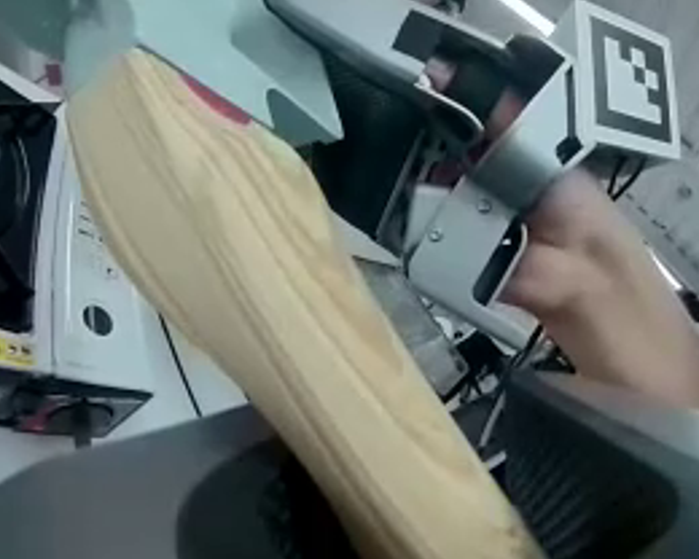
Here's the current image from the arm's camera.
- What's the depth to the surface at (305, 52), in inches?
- That's 6.1in.
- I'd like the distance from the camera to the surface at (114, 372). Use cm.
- Around 27.6cm.
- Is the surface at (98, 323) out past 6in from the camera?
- Yes.
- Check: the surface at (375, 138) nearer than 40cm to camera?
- Yes.
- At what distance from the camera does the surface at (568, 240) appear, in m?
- 0.172m from the camera.
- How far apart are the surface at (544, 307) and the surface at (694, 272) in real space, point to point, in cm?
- It comes to 507.8cm.
